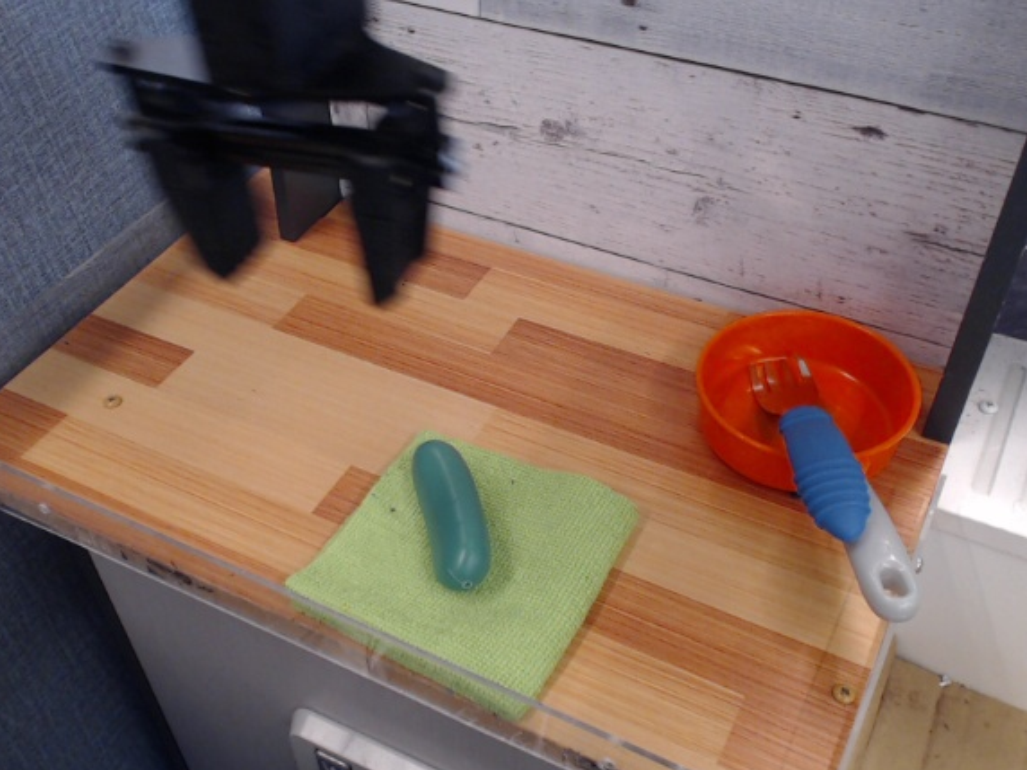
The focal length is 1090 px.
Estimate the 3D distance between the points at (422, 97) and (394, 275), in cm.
5.5
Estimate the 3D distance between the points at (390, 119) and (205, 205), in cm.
6.8
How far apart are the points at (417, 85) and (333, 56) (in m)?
0.031
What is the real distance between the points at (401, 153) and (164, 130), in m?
0.070
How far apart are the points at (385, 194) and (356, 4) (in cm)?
5.7
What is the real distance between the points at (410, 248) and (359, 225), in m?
0.028
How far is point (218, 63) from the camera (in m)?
0.284
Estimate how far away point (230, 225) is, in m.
0.336
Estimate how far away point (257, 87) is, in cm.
28.5
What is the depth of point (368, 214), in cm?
29.8
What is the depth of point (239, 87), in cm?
28.6
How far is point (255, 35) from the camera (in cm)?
27.4
